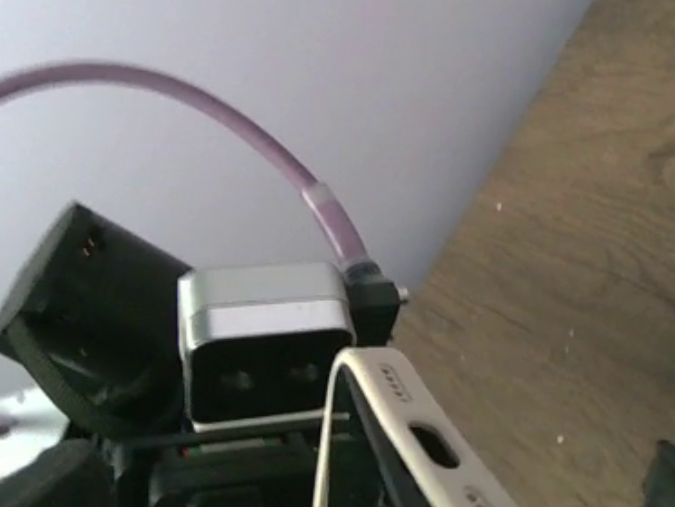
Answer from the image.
- Depth reading at the surface at (0, 382)?
- 686 millimetres
- Checking: how far is the surface at (418, 384) from my camera right now?
- 125 millimetres
- Say which is nearer to the lens: the surface at (614, 373) or the surface at (248, 487).
- the surface at (248, 487)
- How far is the surface at (210, 435) from where the picture was taken?
- 213 millimetres
- At what distance from the camera does the surface at (67, 459) appear?
- 86 millimetres
